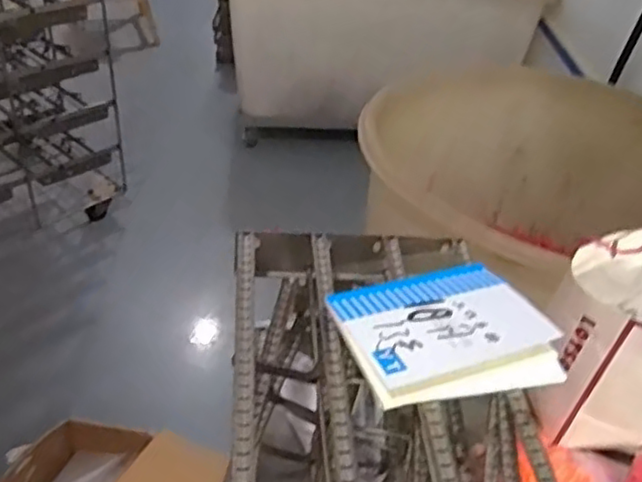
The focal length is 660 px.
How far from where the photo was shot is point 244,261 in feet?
2.088

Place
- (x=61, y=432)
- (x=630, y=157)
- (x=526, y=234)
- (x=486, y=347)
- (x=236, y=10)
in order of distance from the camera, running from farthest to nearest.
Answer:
(x=236, y=10)
(x=526, y=234)
(x=630, y=157)
(x=61, y=432)
(x=486, y=347)

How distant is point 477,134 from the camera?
1783 mm

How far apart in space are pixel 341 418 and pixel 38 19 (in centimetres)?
191.6

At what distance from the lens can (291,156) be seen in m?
2.569

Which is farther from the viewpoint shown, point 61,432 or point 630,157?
point 630,157

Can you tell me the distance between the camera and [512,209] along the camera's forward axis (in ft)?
6.178

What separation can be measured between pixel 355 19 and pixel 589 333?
2.184 metres

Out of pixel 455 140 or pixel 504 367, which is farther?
pixel 455 140

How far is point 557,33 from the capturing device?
8.673ft

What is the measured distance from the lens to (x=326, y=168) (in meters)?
2.529

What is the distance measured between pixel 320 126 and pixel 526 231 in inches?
51.14

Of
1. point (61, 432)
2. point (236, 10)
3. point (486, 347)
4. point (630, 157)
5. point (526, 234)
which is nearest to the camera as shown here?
point (486, 347)

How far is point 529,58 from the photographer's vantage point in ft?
8.846

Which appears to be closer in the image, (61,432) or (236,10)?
(61,432)

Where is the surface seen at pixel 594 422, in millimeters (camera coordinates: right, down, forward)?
(309, 205, 749)

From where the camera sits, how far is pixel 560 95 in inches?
66.92

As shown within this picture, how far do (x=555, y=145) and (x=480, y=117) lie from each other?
0.216 m

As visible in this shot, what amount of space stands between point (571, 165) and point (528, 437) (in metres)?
1.405

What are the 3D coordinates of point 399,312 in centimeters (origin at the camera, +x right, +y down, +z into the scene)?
(6.9, 6.3, 58.5)

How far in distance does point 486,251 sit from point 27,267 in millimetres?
1632

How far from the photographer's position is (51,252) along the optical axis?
2.279 m

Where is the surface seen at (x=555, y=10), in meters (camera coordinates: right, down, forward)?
(0.916, -0.900, 2.591)
